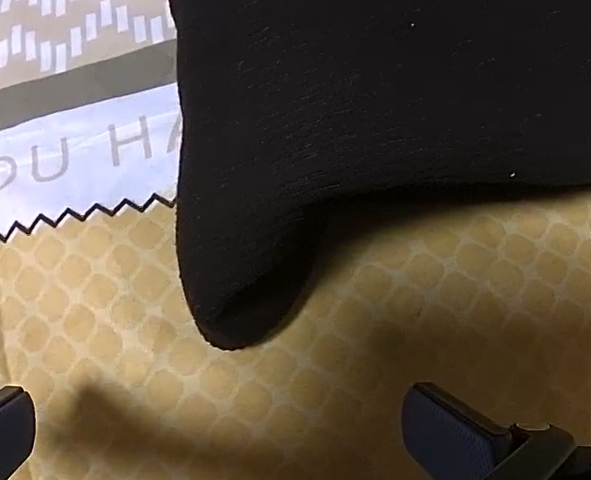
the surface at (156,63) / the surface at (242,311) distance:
10cm
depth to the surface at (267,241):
15cm
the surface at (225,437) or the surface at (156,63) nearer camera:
The surface at (225,437)
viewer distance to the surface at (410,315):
17cm
